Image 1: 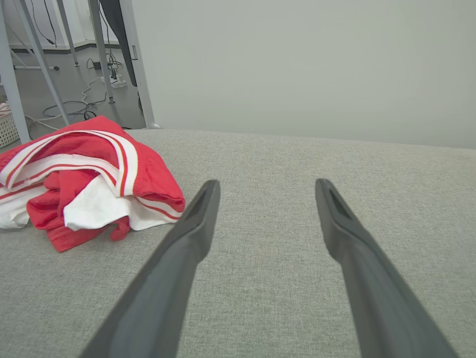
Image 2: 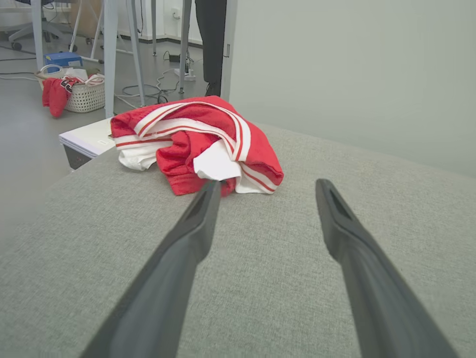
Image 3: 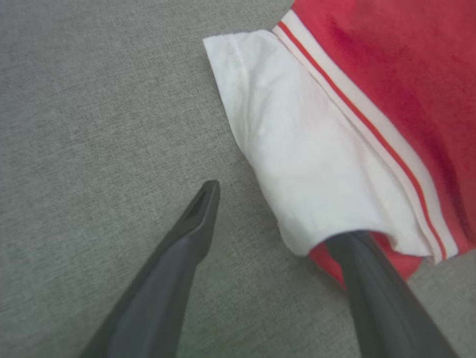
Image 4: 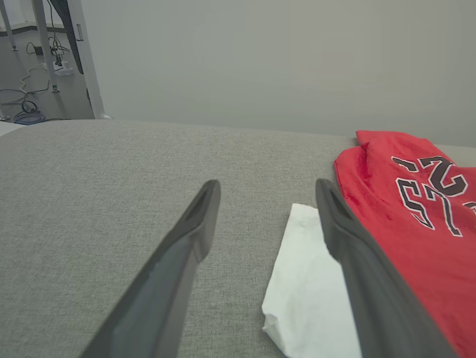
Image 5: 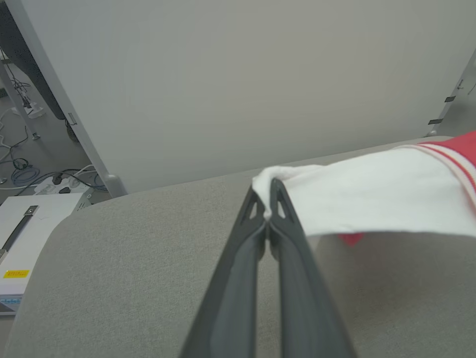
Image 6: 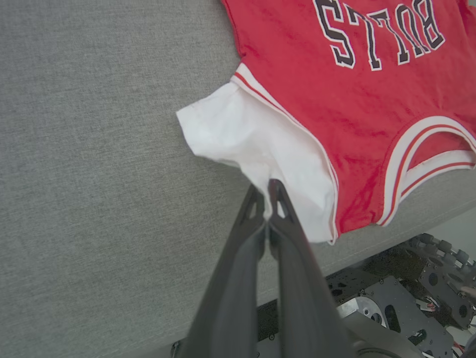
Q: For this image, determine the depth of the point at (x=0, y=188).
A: 15.8 cm.
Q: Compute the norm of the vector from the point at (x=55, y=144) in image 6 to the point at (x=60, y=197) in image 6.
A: 3.5 cm.
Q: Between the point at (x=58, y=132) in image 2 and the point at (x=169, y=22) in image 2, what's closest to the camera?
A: The point at (x=58, y=132) in image 2.
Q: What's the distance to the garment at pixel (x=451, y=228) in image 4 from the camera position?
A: 25.0 cm.
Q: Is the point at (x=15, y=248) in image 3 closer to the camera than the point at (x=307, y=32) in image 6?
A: Yes.
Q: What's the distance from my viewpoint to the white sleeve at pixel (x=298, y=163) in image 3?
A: 9.6 cm.
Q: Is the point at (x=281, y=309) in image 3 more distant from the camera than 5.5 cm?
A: Yes.
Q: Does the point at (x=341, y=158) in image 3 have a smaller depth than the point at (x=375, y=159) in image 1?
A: Yes.
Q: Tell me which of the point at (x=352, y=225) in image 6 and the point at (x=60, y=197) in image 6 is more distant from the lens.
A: The point at (x=352, y=225) in image 6.
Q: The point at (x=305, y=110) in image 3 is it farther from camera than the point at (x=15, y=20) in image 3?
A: No.
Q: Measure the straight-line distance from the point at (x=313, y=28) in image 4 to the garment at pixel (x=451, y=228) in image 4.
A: 47.2 cm.
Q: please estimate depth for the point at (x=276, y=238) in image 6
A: 7.8 cm.
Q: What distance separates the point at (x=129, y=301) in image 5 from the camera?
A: 37.4 cm.
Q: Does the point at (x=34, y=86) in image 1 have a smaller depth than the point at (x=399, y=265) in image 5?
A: No.
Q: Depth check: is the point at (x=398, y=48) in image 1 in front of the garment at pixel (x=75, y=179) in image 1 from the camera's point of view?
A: No.
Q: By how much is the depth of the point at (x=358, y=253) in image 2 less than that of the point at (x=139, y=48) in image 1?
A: 53.9 cm.
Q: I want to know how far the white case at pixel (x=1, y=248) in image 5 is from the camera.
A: 68.7 cm.
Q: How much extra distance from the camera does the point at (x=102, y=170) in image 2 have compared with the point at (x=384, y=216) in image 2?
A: 4.8 cm.
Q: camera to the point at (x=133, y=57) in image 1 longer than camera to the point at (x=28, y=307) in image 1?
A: Yes.
